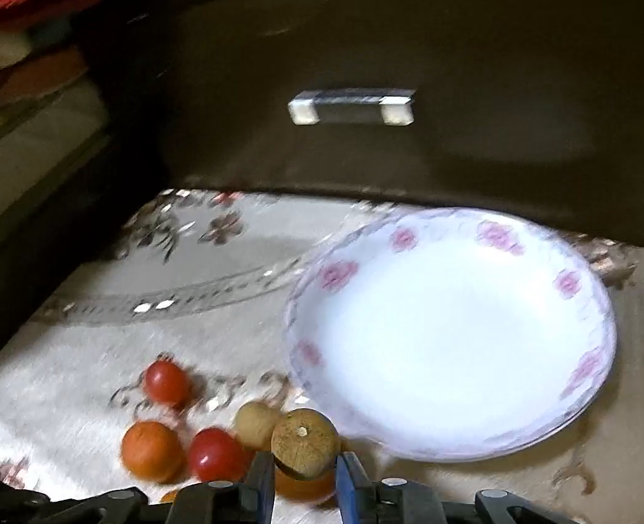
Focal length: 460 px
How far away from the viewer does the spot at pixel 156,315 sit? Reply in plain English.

Looks like 32.7 cm.

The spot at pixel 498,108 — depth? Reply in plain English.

Roughly 27.6 cm from the viewpoint.

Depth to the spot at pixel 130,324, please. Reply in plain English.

It's 32.6 cm away.

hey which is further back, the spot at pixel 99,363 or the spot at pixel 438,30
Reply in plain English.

the spot at pixel 99,363

